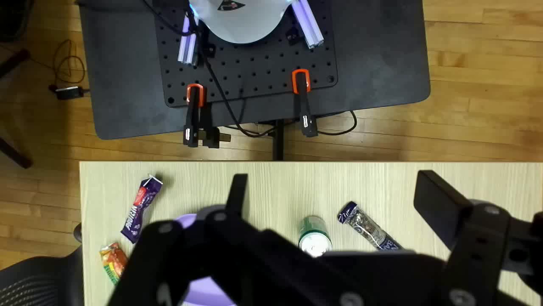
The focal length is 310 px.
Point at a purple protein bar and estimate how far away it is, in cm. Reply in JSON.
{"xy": [151, 185], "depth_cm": 61.1}
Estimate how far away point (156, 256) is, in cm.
9.2
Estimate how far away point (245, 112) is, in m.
0.54
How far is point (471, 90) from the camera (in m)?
1.23
